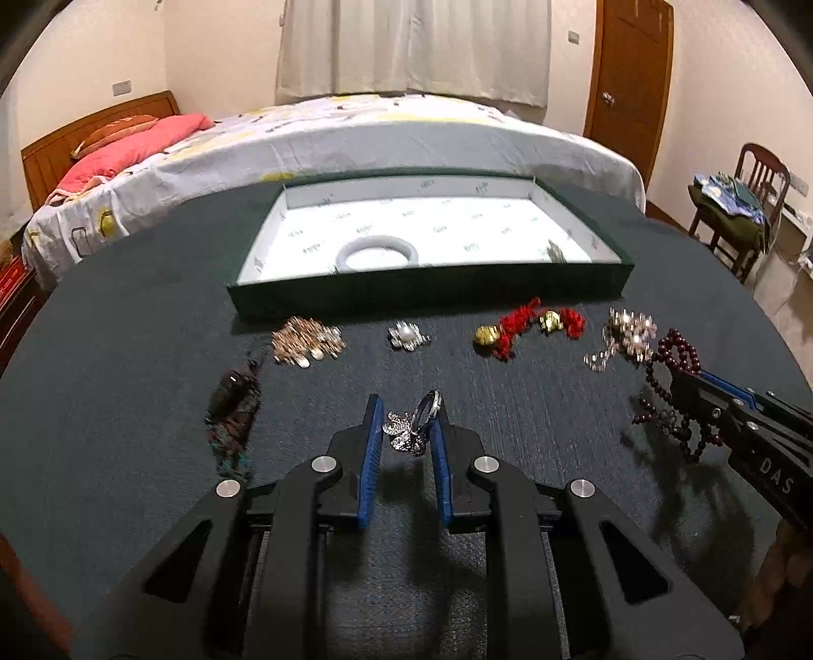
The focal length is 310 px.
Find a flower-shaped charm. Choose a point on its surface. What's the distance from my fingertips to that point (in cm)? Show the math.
Where the fingertips would meet: pixel (406, 410), depth: about 13.1 cm
Flower-shaped charm: pixel (405, 335), depth: about 19.5 cm
Forward = object depth - fingertip depth = 19.5 - 13.1 = 6.4 cm
Right of the fingertips: about -0.1 cm
Down from the fingertips: about -3.0 cm
Distance = sqrt(forward^2 + right^2 + down^2) = sqrt(6.4^2 + (-0.1)^2 + (-3.0)^2) = 7.1 cm
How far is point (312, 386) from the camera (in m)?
0.173
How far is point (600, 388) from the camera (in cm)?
17.1
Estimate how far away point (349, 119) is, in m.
0.571
